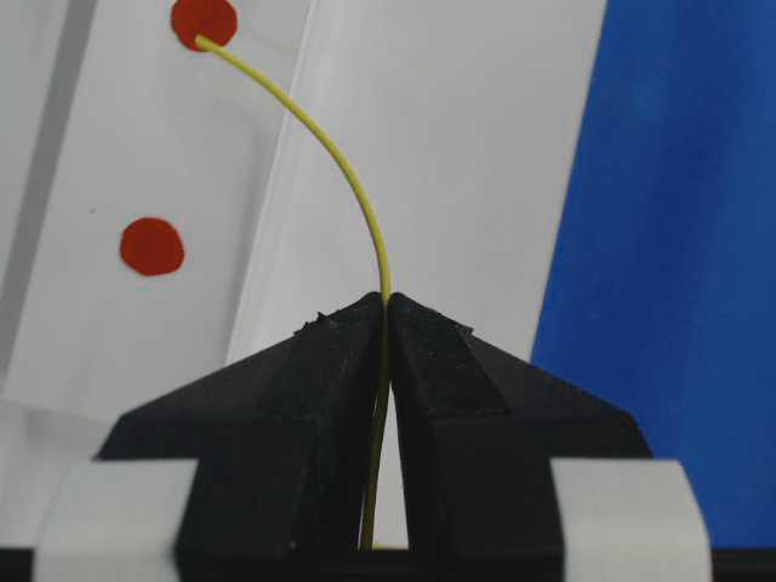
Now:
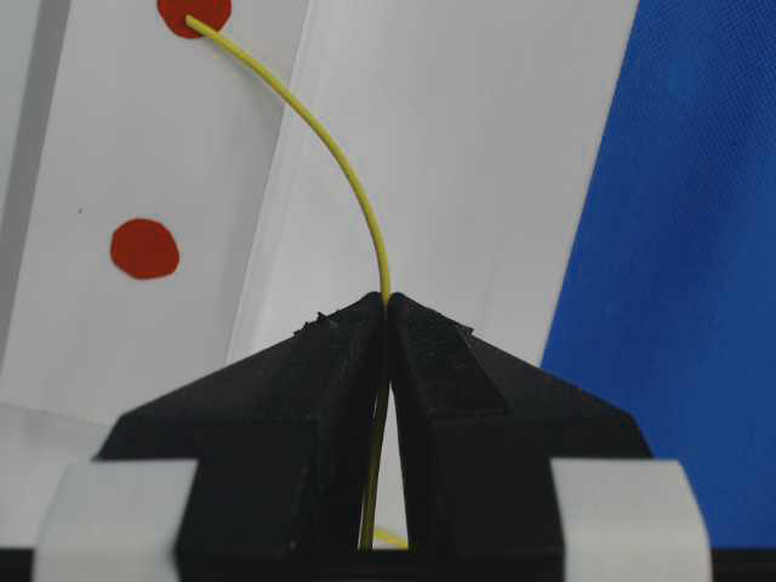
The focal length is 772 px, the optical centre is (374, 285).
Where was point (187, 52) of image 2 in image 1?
[195, 66]
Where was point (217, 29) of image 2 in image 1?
[224, 44]
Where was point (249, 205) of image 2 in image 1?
[250, 205]
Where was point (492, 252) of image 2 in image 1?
[479, 258]
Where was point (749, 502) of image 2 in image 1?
[739, 504]
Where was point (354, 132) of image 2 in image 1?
[347, 147]
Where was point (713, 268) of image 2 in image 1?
[688, 273]
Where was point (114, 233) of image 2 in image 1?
[124, 231]
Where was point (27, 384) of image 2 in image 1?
[35, 379]
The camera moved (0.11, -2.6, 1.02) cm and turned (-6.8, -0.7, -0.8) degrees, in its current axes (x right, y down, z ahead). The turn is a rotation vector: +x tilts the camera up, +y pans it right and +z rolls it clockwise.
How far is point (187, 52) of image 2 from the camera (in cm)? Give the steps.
Same point in image 1: (195, 66)
Lens distortion: small
With the camera's turn undone = (195, 66) rotated by (6.8, 0.7, 0.8) degrees = (201, -39)
Parallax in y = -39 - 52 = -91 px
Pixels from centre = -39 - 285 = -324 px
Depth = (focal length * move down - pixels from centre * move ahead) / parallax = (772 * (-2.6) - (-324) * 1.02) / (-91) = (-2007.2 - (-330.48)) / (-91) = -1676.72 / (-91) = 18.4 cm
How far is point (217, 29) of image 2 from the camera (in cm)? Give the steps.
Same point in image 1: (224, 44)
Lens distortion: small
With the camera's turn undone = (224, 44) rotated by (6.8, 0.7, 0.8) degrees = (231, -62)
Parallax in y = -62 - 29 = -91 px
Pixels from centre = -62 - 285 = -347 px
Depth = (focal length * move down - pixels from centre * move ahead) / parallax = (772 * (-2.6) - (-347) * 1.02) / (-91) = (-2007.2 - (-353.94)) / (-91) = -1653.26 / (-91) = 18.2 cm
